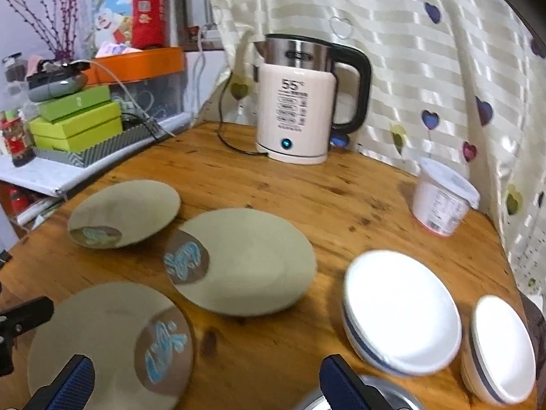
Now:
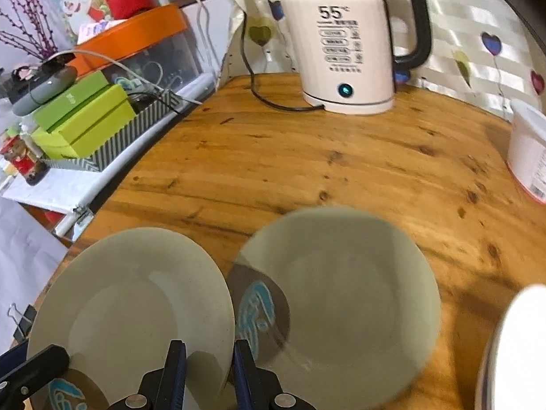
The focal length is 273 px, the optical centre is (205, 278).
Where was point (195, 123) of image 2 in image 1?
[167, 148]
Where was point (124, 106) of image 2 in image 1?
[117, 121]
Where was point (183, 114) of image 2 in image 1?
[159, 141]
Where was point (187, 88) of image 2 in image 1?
[167, 121]
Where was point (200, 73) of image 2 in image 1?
[181, 111]
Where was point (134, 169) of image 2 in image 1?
[113, 171]
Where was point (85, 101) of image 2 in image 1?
[89, 107]
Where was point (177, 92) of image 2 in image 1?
[159, 122]
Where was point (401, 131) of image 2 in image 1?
[322, 177]
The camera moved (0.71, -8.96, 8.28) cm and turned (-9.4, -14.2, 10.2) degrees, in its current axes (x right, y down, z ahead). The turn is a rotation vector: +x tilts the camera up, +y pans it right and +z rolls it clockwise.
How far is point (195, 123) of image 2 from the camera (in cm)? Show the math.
Same point in image 1: (167, 148)
Lens distortion: too large to triangulate
Depth: about 38.3 cm
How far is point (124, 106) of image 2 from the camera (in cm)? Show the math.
Same point in image 1: (117, 121)
Lens distortion: too large to triangulate
Depth: about 42.2 cm
